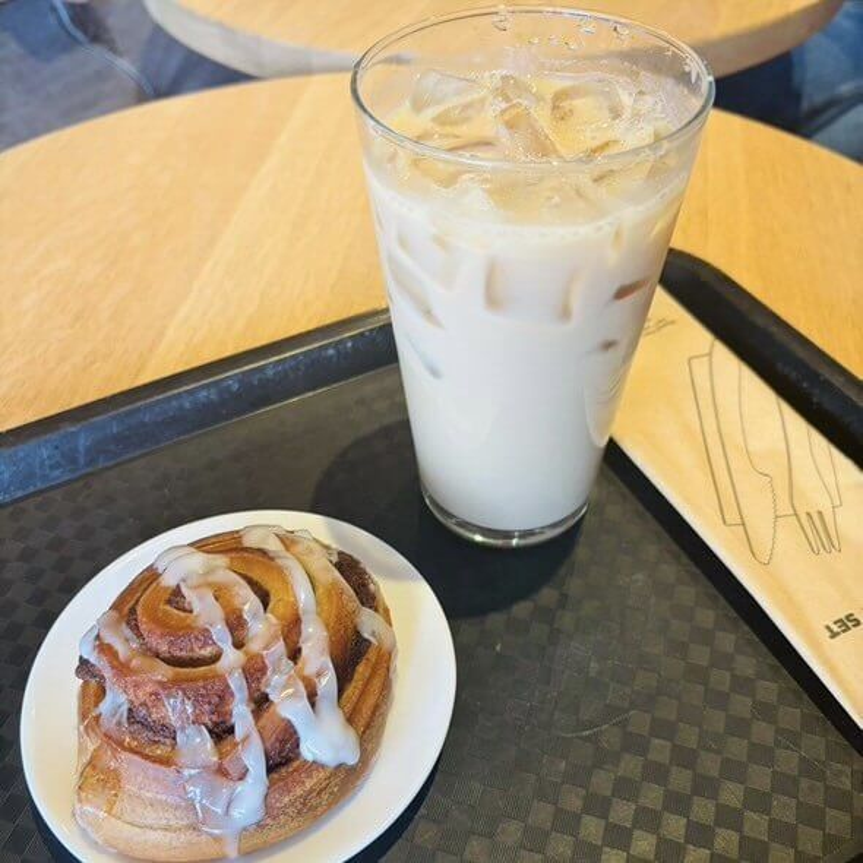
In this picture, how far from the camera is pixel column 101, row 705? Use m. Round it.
Looks like 0.35 m.
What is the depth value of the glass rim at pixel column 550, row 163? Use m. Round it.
Somewhere near 0.33 m.
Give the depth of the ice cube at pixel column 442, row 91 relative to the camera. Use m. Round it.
Around 0.39 m.
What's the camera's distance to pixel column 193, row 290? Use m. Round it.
About 0.51 m.
